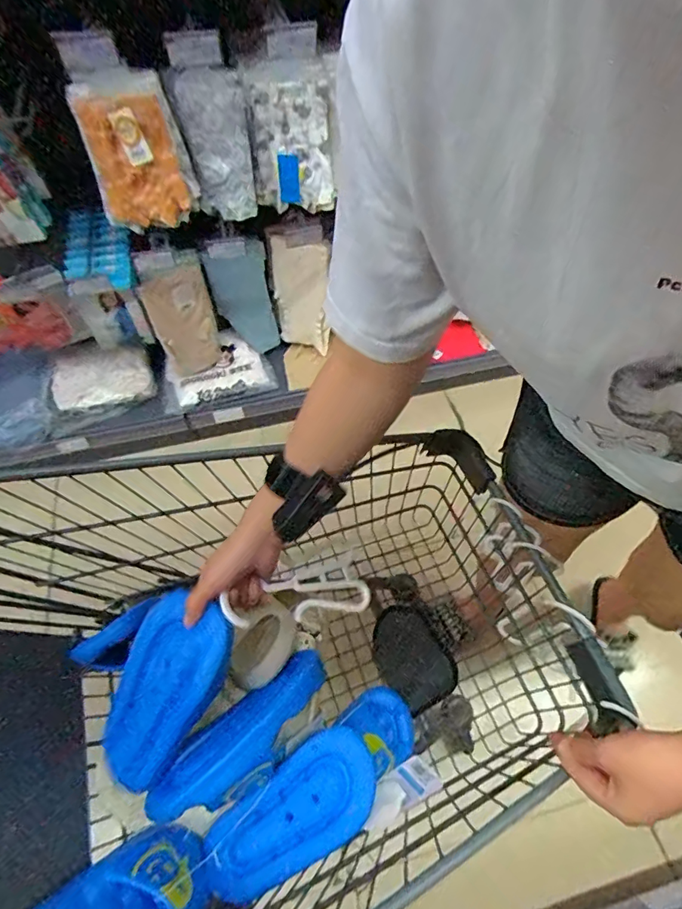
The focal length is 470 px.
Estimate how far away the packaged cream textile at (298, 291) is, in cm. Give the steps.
Edges: (298, 228), (298, 345)
True span across the line of sight: about 31.5 cm
Span in pixels = 345 - 228 = 117 px
Depth = focal length * true span / span in pixels = 470 * 31.5 / 117 = 126.5 cm
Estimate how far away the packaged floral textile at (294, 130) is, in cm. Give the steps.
Edges: (276, 59), (282, 211)
True span across the line of sight: about 29.5 cm
Span in pixels = sqrt((282 - 276)^2 + (211 - 59)^2) = 152 px
Depth = focal length * true span / span in pixels = 470 * 29.5 / 152 = 91.2 cm
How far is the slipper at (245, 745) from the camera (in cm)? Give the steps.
Edges: (149, 819), (325, 673)
True span across the line of sight: about 25.7 cm
Span in pixels = sqrt((325 - 149)^2 + (819 - 673)^2) = 229 px
Depth = focal length * true span / span in pixels = 470 * 25.7 / 229 = 52.7 cm
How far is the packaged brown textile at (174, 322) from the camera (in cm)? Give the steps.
Edges: (160, 253), (197, 374)
True span across the line of sight: about 31.8 cm
Span in pixels = sqrt((197 - 160)^2 + (374 - 253)^2) = 127 px
Depth = focal length * true span / span in pixels = 470 * 31.8 / 127 = 117.7 cm
